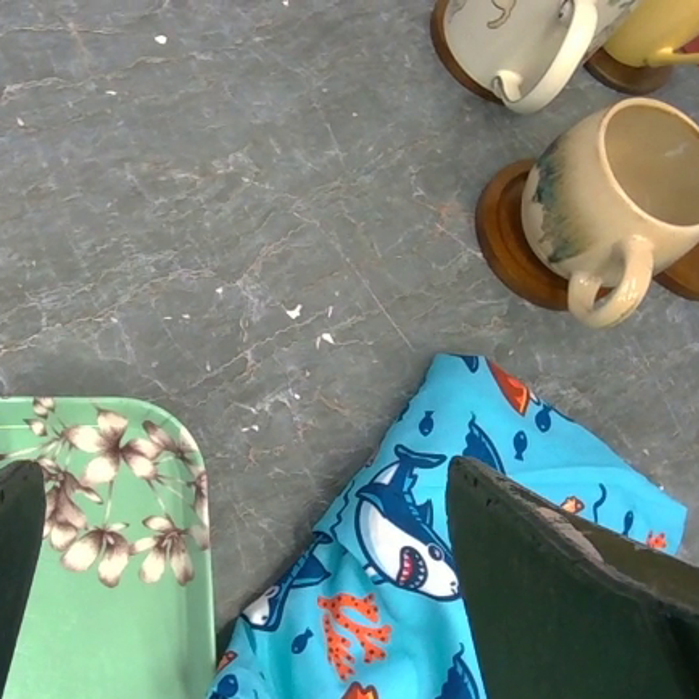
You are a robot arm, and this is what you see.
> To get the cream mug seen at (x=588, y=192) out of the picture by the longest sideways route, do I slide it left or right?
left
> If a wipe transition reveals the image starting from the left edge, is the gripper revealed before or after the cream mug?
before
